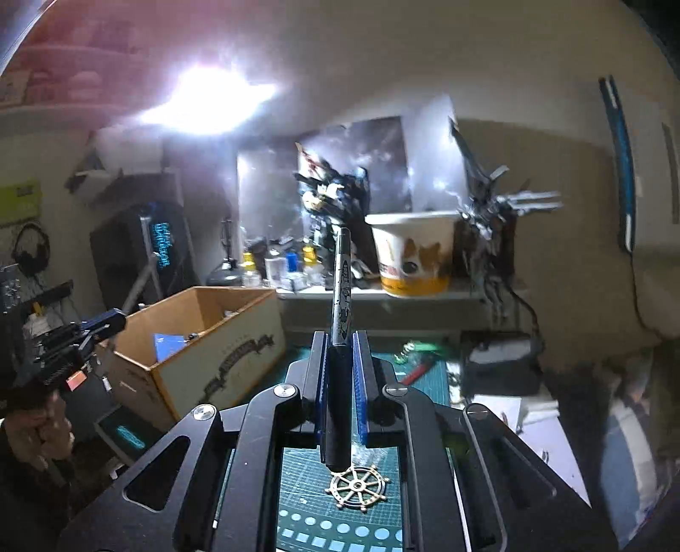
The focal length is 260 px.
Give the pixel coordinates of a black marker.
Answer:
(342, 323)

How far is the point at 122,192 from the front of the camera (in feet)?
2.062

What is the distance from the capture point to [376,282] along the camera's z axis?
1.764ft

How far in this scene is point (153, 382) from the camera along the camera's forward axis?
0.805 feet

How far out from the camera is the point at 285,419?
67 millimetres

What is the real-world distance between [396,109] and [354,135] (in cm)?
12.9

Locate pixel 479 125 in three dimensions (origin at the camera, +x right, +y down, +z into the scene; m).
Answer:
(0.341, -0.356, 0.492)

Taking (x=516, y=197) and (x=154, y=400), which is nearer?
(x=154, y=400)

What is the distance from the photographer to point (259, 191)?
0.627m

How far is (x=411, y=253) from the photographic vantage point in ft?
1.379

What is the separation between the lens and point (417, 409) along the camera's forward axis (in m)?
0.064

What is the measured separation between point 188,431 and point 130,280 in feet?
2.803

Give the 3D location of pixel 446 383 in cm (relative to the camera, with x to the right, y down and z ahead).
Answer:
(19.3, 19.5, 41.0)

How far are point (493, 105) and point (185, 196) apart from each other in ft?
3.177

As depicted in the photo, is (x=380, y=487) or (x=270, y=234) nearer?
(x=380, y=487)

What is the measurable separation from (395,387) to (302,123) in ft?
2.344

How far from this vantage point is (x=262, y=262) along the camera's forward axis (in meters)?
0.607

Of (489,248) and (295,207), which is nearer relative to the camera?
(489,248)
